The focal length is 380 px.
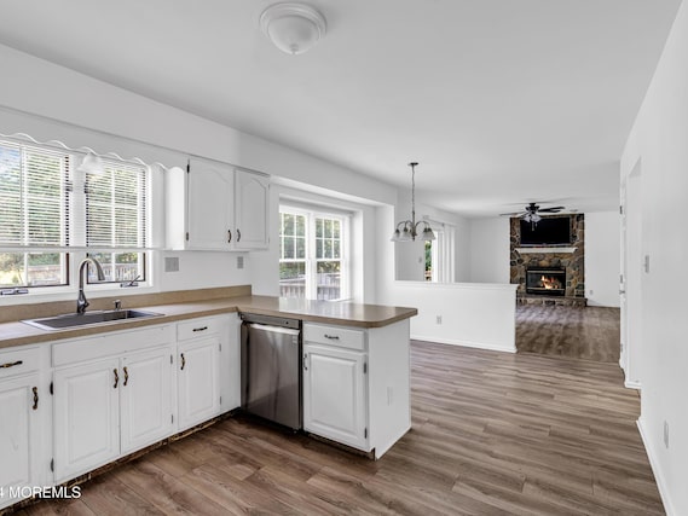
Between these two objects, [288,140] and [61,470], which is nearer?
[61,470]

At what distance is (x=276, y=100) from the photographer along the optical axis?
2.77 meters

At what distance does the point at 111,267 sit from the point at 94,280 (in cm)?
17

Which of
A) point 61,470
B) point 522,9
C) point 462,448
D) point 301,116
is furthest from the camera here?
point 301,116

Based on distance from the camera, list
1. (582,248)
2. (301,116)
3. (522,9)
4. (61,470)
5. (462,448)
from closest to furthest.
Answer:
(522,9) → (61,470) → (462,448) → (301,116) → (582,248)

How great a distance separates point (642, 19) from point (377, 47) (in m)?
1.25

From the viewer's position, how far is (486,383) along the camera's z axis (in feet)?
12.6

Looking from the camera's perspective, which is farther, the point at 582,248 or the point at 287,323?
the point at 582,248

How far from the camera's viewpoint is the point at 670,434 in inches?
74.4

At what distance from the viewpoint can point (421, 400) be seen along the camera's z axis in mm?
3415

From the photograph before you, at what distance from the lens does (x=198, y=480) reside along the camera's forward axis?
2.21 m

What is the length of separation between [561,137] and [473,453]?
9.43 ft

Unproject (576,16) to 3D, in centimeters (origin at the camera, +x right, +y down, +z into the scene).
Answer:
(108, -112, 177)

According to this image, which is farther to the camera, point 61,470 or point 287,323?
point 287,323

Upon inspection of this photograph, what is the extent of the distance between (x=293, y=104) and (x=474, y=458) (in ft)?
8.93

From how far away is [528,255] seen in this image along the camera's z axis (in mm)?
10295

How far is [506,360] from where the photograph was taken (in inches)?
183

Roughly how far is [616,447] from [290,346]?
2.30m

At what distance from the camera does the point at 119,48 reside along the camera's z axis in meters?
2.12

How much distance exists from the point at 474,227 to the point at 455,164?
6.82 metres

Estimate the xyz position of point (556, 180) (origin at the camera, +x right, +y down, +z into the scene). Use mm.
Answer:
(3051, -1110, 5463)

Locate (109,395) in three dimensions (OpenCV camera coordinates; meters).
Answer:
(-1.38, 0.81, 2.26)

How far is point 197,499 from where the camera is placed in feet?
6.71
